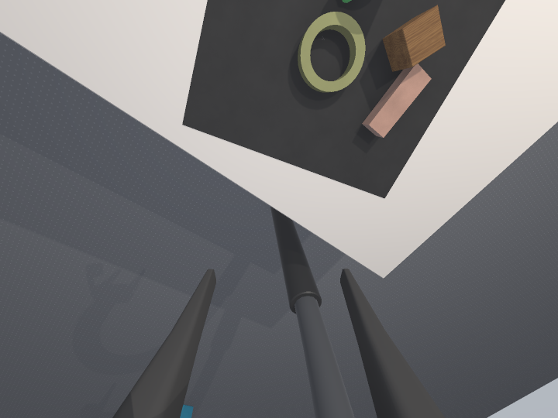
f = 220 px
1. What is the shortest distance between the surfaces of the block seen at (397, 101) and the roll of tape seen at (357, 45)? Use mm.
72
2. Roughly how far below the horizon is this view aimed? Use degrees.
64
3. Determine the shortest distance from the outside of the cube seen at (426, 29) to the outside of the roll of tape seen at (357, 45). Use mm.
42
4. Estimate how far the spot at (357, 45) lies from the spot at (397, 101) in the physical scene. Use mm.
118
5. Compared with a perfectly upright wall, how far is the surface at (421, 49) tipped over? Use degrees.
90
